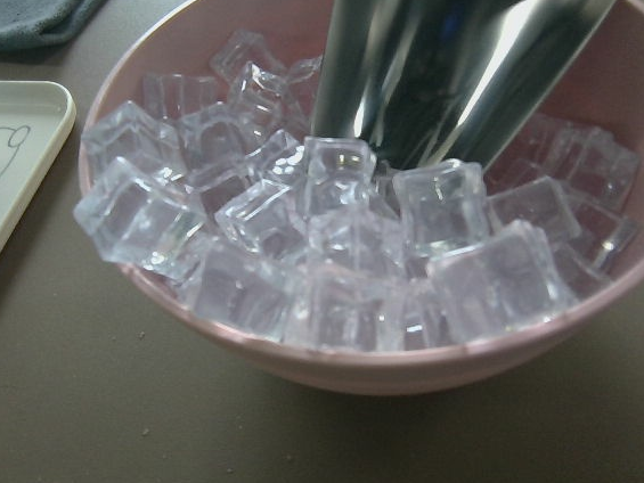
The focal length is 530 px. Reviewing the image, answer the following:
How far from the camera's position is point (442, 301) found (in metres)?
0.113

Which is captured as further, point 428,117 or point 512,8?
point 428,117

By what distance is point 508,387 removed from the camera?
215 millimetres

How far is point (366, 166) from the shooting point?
145 mm

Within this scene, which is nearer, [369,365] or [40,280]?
[369,365]

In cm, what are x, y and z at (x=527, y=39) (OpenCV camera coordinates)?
(6.0, -5.9, 15.7)

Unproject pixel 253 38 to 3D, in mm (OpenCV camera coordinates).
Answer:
(-29, -87, 230)

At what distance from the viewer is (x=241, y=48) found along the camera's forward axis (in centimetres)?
22.9

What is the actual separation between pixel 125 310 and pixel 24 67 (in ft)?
0.766

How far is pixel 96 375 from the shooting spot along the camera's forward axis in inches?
9.64

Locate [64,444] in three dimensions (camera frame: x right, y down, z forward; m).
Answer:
(-0.113, 0.089, 0.229)

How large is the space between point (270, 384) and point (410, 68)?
0.142 metres

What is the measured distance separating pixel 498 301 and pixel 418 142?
0.263 feet

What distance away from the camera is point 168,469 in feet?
0.712

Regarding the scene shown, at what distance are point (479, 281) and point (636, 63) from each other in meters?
0.120

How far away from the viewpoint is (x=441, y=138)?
0.173 m

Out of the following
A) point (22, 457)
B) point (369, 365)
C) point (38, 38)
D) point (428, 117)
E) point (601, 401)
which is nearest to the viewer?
point (369, 365)

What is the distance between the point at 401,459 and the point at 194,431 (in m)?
0.088

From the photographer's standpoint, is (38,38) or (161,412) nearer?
(161,412)

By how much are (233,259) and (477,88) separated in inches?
3.87

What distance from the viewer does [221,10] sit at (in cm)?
21.8

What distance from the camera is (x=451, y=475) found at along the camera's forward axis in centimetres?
20.0

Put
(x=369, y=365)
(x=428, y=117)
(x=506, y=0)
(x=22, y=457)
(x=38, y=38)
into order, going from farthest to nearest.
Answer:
(x=38, y=38) > (x=22, y=457) > (x=428, y=117) > (x=506, y=0) > (x=369, y=365)
